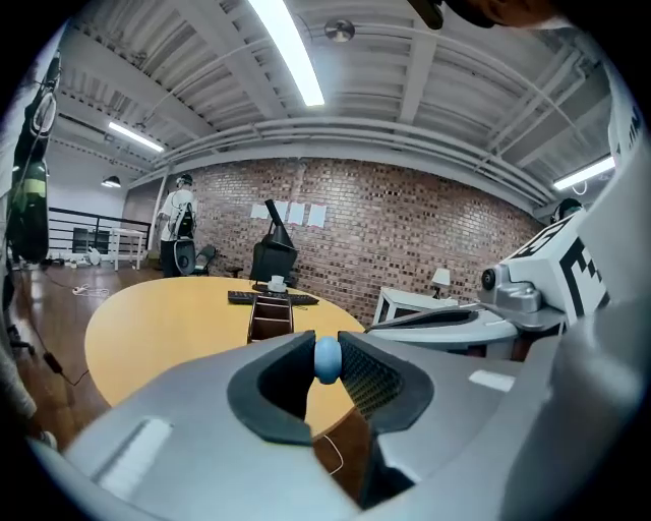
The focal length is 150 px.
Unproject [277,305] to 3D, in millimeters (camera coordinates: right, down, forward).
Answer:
(-129, 130, 399)

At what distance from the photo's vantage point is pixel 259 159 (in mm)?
2154

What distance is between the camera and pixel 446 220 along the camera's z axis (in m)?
1.651

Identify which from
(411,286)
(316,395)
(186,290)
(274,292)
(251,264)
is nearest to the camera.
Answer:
(316,395)

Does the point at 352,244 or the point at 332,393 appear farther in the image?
the point at 352,244

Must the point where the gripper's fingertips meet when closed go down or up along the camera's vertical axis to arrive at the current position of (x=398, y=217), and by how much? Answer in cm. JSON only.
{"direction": "up", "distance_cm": 56.4}

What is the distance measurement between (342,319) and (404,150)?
233.7 cm

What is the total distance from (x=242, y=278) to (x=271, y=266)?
82.0 cm

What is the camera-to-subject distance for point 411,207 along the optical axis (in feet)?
5.711

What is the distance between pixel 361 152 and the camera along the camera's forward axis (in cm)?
185.5

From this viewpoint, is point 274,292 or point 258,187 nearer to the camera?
point 274,292

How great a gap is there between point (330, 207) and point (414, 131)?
1347 mm

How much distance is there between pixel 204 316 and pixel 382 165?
2.332 m

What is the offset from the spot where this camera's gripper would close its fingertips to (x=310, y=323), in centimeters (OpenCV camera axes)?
(-6.2, 19.9, 45.7)

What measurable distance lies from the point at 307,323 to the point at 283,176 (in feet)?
7.083

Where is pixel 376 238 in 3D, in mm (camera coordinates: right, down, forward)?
(642, -240, 1821)

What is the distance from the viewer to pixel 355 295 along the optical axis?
185.9 cm

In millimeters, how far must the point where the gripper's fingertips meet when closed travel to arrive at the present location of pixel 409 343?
53

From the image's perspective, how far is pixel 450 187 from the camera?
1635mm

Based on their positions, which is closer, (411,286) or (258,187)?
(411,286)

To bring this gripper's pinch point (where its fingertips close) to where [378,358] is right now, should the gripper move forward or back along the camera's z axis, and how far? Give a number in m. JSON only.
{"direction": "back", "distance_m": 0.045}

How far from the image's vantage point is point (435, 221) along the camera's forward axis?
1678 mm

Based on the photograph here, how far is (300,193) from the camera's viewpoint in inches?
79.01

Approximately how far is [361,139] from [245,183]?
72.94 inches

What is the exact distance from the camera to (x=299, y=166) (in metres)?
2.022

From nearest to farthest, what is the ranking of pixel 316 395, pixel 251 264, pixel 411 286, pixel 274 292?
pixel 316 395
pixel 274 292
pixel 411 286
pixel 251 264

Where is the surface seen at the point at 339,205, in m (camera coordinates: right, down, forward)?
(0.188, -0.685, 1.910)
